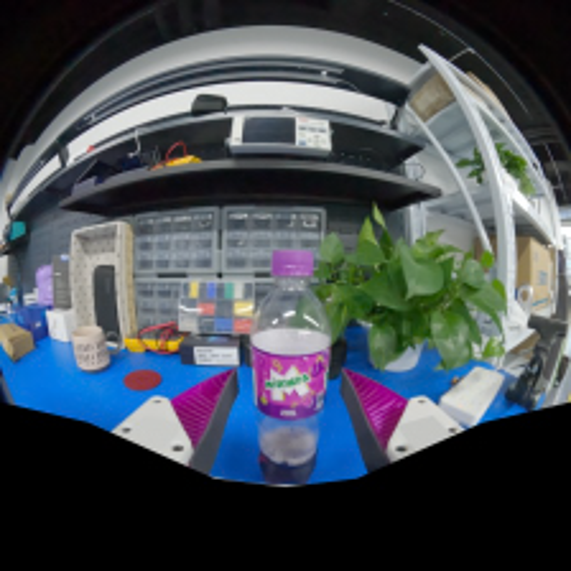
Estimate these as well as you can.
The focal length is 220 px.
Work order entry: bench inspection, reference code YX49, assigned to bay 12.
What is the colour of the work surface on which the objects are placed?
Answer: Bright blue
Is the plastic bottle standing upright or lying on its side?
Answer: The plastic bottle is standing upright.
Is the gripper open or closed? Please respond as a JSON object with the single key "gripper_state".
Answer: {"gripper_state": "open"}
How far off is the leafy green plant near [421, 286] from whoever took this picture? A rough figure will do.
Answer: The camera is 21 cm from the leafy green plant near [421, 286].
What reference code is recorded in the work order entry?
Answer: The reference code recorded in the work order entry is YX49.
